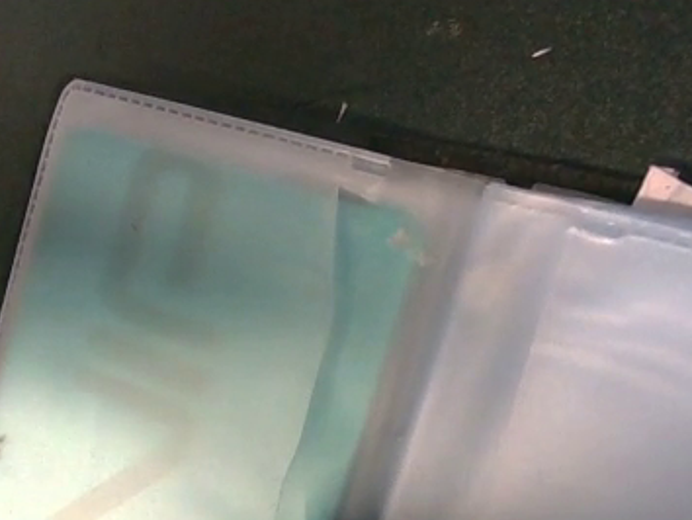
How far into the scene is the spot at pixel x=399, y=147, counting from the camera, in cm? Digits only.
10.0

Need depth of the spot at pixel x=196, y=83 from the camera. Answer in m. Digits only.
0.115

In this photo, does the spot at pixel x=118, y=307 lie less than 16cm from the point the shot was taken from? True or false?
True

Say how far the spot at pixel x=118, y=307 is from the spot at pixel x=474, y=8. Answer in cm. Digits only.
6.0

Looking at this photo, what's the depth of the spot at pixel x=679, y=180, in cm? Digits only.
8.6

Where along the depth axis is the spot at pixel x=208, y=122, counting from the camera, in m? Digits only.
0.103

